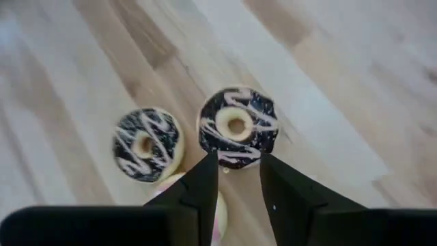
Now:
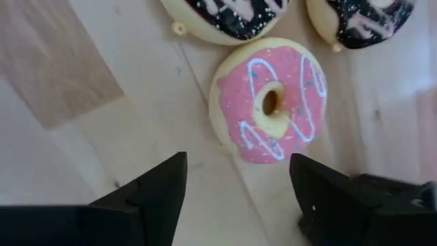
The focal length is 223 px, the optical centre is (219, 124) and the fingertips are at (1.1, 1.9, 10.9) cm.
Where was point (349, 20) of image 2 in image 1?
[216, 155]
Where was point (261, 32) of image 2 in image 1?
[162, 176]
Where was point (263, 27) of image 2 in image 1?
[160, 174]
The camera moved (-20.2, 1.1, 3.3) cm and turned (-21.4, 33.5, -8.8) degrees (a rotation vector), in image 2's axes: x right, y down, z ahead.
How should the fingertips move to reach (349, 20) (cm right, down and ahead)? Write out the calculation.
Match in image 1: (216, 155)
Lens distortion: small
With the camera's turn undone = (216, 155) rotated by (21.4, -33.5, 8.8) degrees = (65, 52)
Disparity in x = 65 - 349 = -284 px
Pixels from centre = 65 - 219 = -154 px
Depth = (focal length · move right - pixels from centre · move ahead) / disparity = (223 · (-20.2) - (-154) · 3.3) / (-284) = (-4504.6 - (-508.2)) / (-284) = -3996.4 / (-284) = 14.1 cm
Right of the camera ≈ 8.4 cm
Down from the camera ≈ -6.6 cm
Offset = (right, down, depth) - fingertips = (8.4, -6.6, 14.1) - (1.1, 1.9, 10.9) = (7.3, -8.5, 3.2) cm
Between the fingers? no
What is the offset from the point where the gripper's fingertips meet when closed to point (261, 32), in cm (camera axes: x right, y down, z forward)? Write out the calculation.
Match in image 1: (162, 176)
Lens distortion: small
With the camera's turn undone = (162, 176) rotated by (21.4, -33.5, 8.8) degrees = (-30, 66)
Disparity in x = -30 - 261 = -291 px
Pixels from centre = -30 - 219 = -249 px
Depth = (focal length · move right - pixels from centre · move ahead) / disparity = (223 · (-20.2) - (-249) · 3.3) / (-291) = (-4504.6 - (-821.7)) / (-291) = -3682.9 / (-291) = 12.7 cm
Right of the camera = (x - centre x) · depth / focal length = (261 - 219) · 12.7 / 223 = 2.4 cm
Down from the camera = (y - centre y) · depth / focal length = (32 - 124) · 12.7 / 223 = -5.2 cm
Offset = (right, down, depth) - fingertips = (2.4, -5.2, 12.7) - (1.1, 1.9, 10.9) = (1.3, -7.1, 1.8) cm
Between the fingers? no
